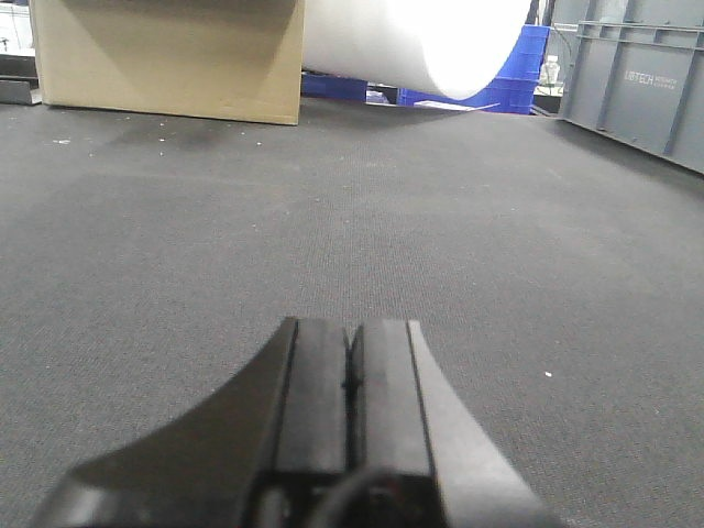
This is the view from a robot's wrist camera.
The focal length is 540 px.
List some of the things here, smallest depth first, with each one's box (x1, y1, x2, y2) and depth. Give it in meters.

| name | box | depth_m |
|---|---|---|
| cardboard box | [31, 0, 304, 124] | 0.971 |
| gray plastic crate | [561, 22, 704, 173] | 1.031 |
| white paper roll | [304, 0, 530, 99] | 1.124 |
| blue plastic crate | [301, 73, 367, 101] | 1.358 |
| blue plastic crate | [497, 25, 550, 80] | 1.591 |
| blue plastic crate | [397, 78, 538, 114] | 1.606 |

